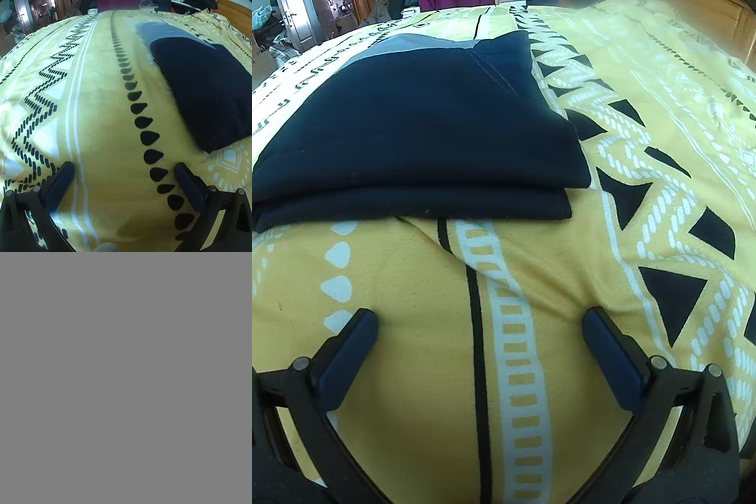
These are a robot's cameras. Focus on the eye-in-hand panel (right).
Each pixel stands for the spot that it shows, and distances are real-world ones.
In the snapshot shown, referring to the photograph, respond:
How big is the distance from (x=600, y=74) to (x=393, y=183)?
31.7 cm

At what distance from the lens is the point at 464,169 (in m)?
0.118

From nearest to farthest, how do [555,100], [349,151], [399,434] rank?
[399,434]
[349,151]
[555,100]

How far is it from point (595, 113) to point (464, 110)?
132 millimetres

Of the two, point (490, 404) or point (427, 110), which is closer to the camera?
point (490, 404)

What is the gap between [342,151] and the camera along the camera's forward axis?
0.369 feet

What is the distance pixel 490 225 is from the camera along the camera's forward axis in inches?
5.02

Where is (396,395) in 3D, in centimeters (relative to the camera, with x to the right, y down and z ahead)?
(-4.9, 6.9, 9.1)

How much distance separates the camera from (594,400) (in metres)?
0.098

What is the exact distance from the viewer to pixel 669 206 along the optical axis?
5.23 inches

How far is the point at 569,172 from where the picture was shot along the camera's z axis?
0.128m

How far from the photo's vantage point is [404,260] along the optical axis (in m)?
0.116

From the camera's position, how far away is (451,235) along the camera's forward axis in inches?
4.78

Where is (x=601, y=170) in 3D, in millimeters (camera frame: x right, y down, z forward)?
(71, -58, 155)

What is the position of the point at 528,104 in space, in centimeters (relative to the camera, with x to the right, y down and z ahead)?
(2.0, -10.6, 14.9)

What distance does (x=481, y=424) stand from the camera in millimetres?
90

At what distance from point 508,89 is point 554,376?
19.6cm

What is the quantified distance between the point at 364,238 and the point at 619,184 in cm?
16.7

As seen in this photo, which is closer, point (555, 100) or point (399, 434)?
point (399, 434)

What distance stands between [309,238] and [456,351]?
0.116 m

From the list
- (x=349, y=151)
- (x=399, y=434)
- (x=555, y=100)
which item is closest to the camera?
(x=399, y=434)

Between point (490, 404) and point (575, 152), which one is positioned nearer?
point (490, 404)

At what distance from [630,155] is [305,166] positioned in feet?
0.779
